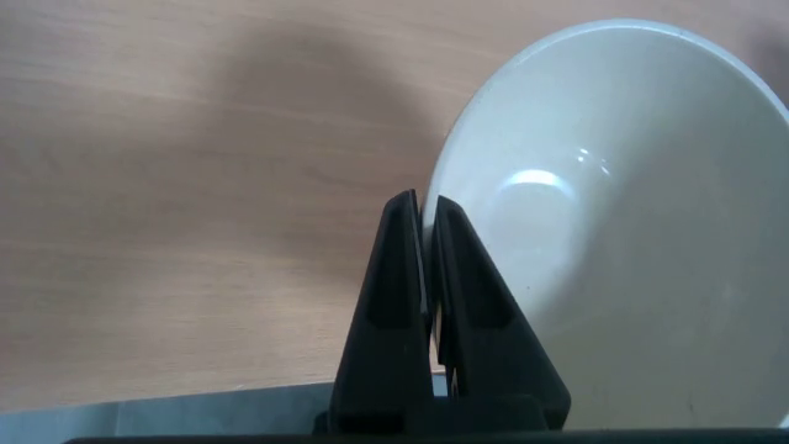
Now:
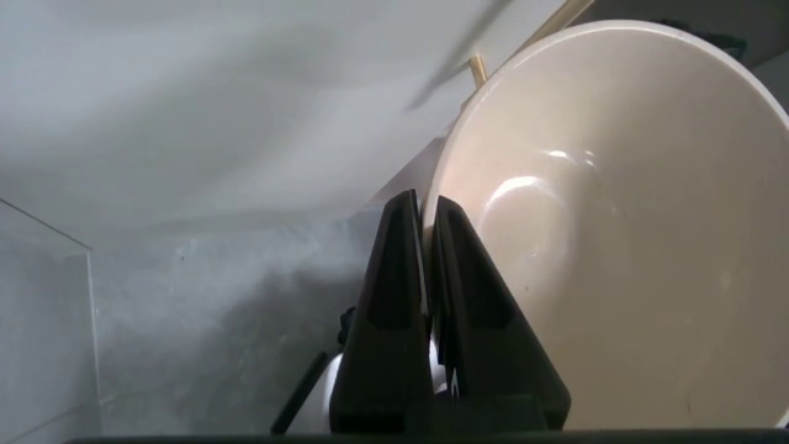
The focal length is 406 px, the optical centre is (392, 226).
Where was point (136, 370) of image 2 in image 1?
out of view
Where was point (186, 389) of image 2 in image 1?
out of view
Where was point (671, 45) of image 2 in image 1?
moved
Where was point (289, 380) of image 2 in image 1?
out of view
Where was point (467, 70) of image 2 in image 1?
hidden
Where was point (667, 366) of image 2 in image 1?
out of view
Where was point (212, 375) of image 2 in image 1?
out of view
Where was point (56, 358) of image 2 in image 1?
out of view
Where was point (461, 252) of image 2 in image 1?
on the gripper
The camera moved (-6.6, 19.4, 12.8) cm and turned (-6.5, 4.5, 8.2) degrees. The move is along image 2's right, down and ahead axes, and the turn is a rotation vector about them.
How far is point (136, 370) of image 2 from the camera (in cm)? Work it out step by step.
In image 1: out of view, so can't triangulate
Depth by eye: about 63.7 cm
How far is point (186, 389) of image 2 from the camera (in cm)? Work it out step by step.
In image 1: out of view, so can't triangulate
Depth by eye: about 65.8 cm
